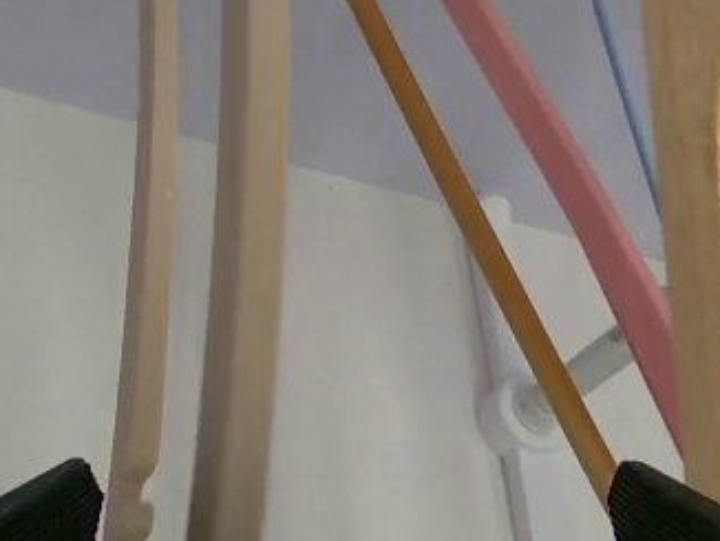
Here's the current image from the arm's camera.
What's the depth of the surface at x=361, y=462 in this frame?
53.6 centimeters
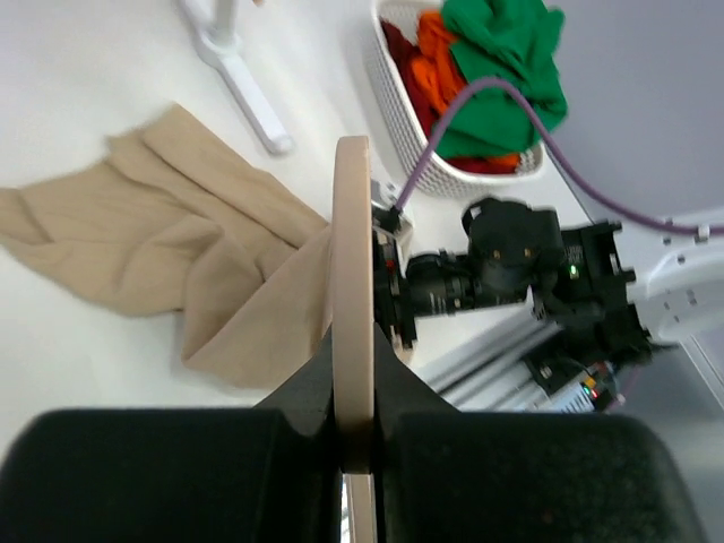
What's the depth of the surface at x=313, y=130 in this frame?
63.1 centimeters
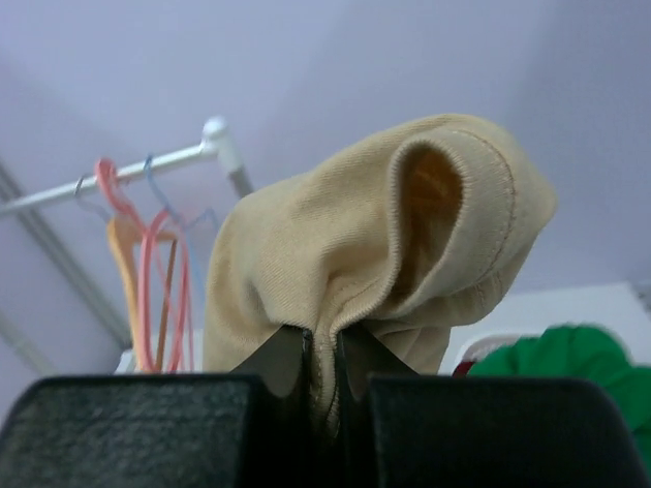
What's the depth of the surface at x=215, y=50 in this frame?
61.3 centimeters
